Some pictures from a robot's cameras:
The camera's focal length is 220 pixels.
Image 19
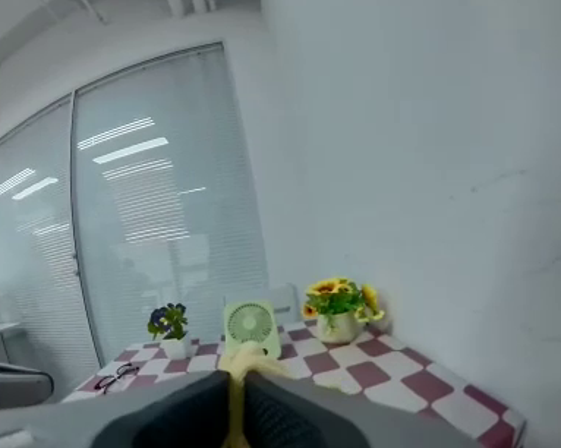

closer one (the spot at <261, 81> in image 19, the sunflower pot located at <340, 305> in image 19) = the sunflower pot located at <340, 305> in image 19
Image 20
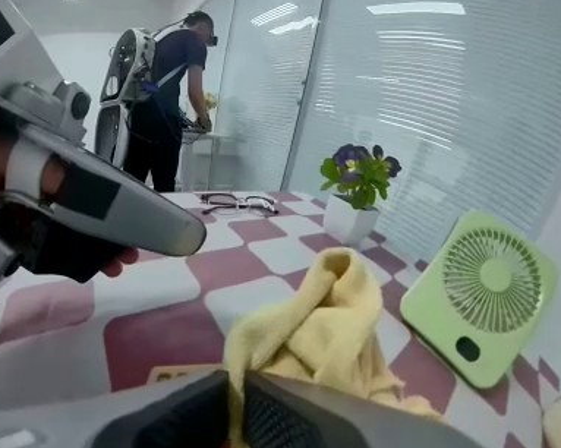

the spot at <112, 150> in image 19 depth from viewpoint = 1066 mm
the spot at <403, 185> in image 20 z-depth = 772 mm
